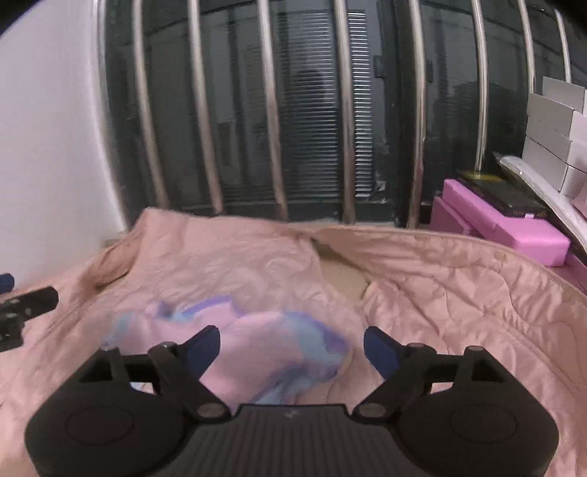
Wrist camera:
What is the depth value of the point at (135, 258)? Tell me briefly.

Somewhere near 47.9 cm.

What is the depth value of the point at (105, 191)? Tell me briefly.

Somewhere near 63.6 cm.

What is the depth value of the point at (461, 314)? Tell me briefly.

Somewhere near 28.5 cm.

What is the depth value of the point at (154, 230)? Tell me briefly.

Somewhere near 48.6 cm.

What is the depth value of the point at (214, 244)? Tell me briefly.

Somewhere near 51.7 cm.

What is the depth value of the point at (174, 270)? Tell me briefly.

Somewhere near 46.1 cm.

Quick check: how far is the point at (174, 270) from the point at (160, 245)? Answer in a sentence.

I'd say 7.2 cm.

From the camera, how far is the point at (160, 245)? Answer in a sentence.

I'd say 48.9 cm.

